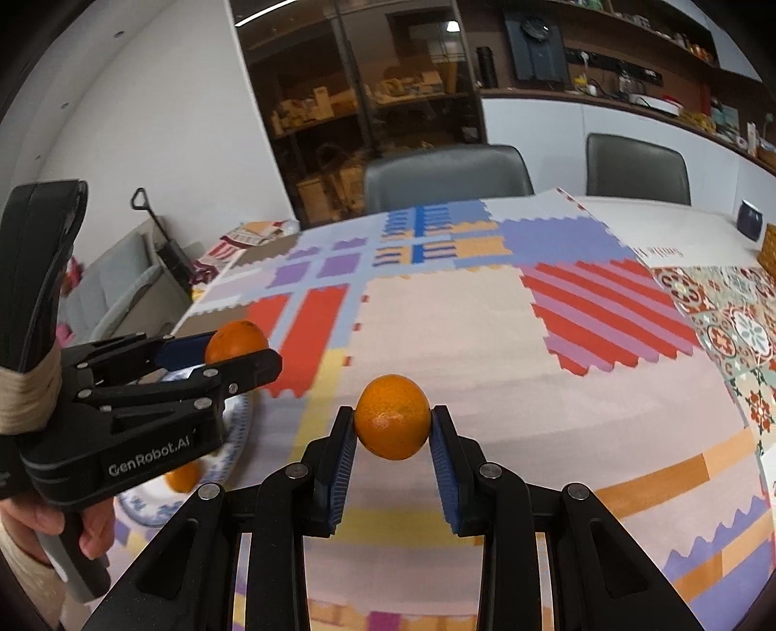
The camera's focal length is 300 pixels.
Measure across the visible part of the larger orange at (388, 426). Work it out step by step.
True size ≈ 3.3 cm
Opposite edges: (375, 454), (411, 381)
Size in the image = sqrt((411 - 375)^2 + (454 - 381)^2) = 81 px
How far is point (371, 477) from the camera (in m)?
0.190
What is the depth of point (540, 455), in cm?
17.4
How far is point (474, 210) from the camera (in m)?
0.499
